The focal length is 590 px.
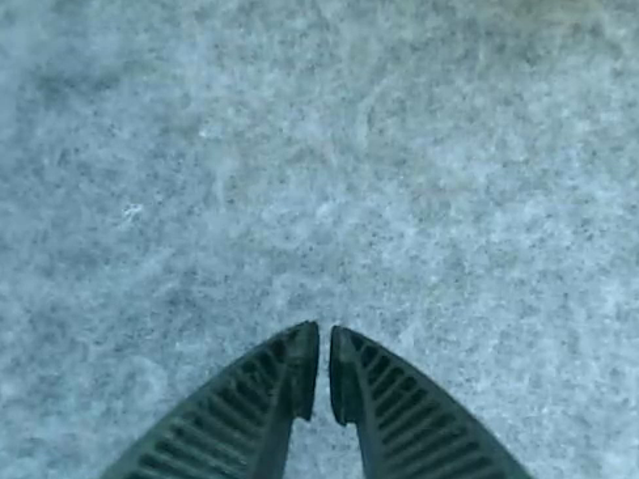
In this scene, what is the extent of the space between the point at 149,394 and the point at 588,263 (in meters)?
0.107

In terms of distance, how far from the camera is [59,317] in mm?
151

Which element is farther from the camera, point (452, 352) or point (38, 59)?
point (38, 59)

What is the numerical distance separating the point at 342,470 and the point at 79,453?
2.46 inches

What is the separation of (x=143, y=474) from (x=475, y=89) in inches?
4.27

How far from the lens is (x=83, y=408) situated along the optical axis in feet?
0.482

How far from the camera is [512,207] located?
13.6 cm

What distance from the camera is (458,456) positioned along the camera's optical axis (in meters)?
0.089

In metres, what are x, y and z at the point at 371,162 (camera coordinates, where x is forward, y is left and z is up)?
(0.143, -0.013, 0.019)

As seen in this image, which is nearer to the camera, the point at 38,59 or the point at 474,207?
the point at 474,207

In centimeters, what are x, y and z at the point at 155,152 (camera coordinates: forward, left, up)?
(15.2, 4.1, 2.2)

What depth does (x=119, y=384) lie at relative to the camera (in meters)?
0.146

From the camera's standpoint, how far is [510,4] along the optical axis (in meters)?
0.142

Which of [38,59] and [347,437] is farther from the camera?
[38,59]

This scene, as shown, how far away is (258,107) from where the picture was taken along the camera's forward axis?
5.87 inches

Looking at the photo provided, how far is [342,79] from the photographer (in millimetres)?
147

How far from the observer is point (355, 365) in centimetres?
11.0

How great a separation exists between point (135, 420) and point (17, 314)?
0.040m

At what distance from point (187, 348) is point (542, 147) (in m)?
0.097

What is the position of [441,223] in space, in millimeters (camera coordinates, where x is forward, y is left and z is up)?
(138, -29, 4)
